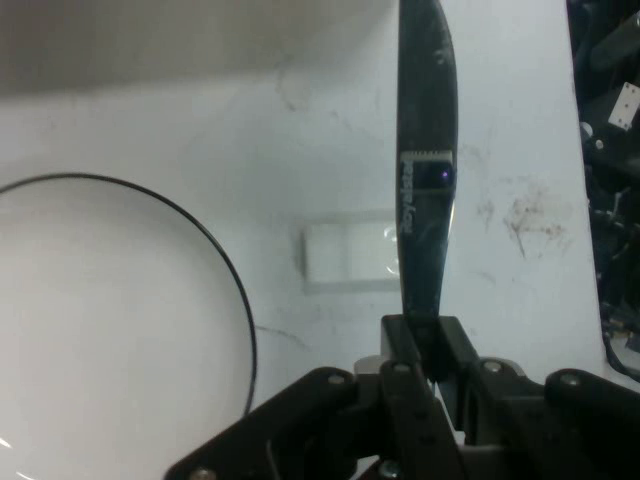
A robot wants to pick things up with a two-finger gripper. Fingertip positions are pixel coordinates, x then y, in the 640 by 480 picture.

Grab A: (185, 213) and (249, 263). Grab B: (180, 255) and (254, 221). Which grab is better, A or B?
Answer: B

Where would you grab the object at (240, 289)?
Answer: [[218, 287], [272, 288]]

